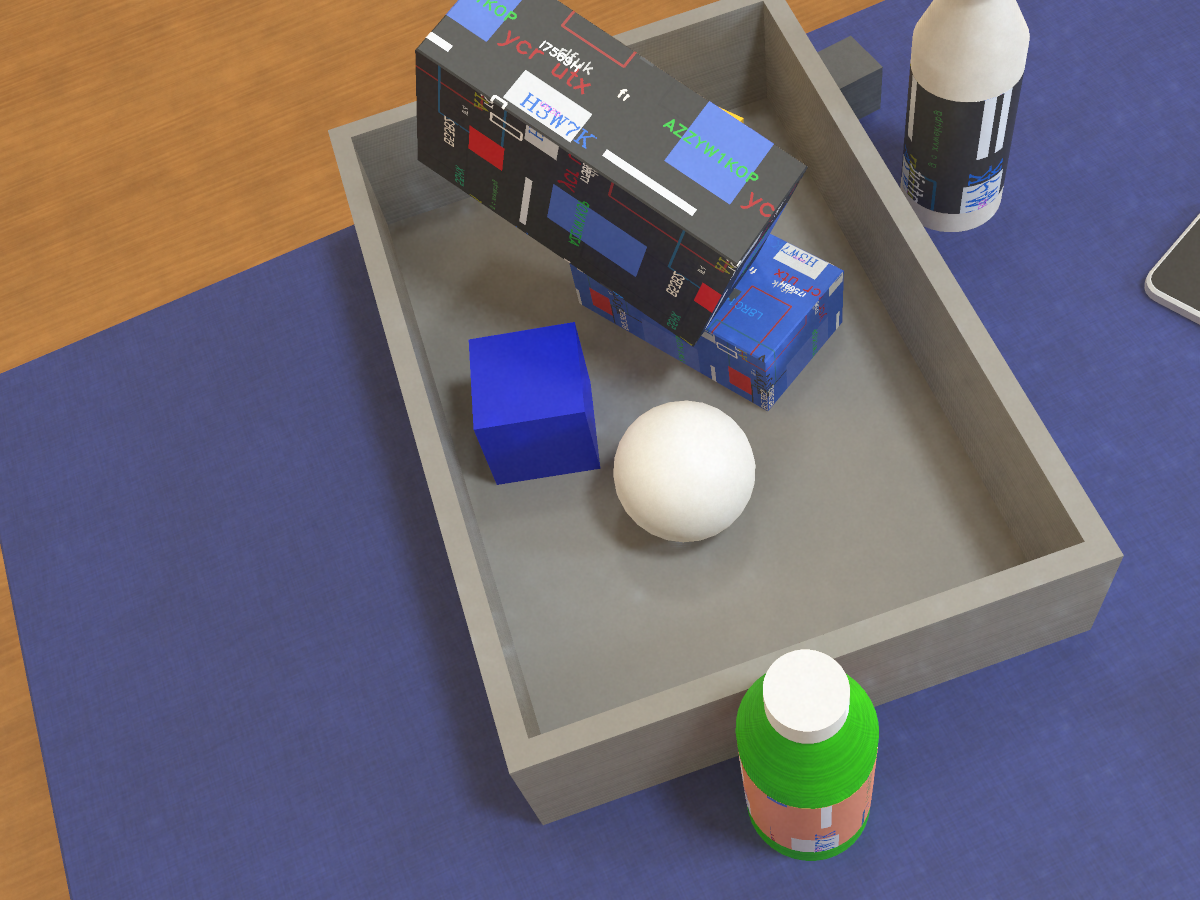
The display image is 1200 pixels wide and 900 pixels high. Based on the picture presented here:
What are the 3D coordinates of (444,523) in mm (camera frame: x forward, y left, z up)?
(576, 68, -32)

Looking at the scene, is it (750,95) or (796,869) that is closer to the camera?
(796,869)

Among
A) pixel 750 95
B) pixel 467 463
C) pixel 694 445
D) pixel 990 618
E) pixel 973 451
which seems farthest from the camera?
pixel 750 95

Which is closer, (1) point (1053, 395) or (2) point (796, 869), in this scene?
(2) point (796, 869)

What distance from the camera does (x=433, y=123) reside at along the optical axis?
60.9cm

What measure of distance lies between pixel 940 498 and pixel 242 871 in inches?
14.40

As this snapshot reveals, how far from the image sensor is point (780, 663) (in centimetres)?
46.1

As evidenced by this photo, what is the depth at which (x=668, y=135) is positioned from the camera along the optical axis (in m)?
0.56

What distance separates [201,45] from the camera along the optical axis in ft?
6.25

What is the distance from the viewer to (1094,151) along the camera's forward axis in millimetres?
729

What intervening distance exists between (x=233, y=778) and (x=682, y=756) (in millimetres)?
213

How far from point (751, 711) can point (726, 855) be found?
0.356 ft

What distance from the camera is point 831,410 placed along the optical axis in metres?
0.66

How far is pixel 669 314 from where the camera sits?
630 millimetres

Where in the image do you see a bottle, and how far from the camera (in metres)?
(807, 756), 0.465 metres

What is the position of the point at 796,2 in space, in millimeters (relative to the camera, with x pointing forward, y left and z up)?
(1777, -267, 608)

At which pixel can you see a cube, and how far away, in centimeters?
(533, 403), 62.5 centimeters

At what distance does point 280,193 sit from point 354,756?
1258mm

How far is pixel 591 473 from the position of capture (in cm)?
66.3
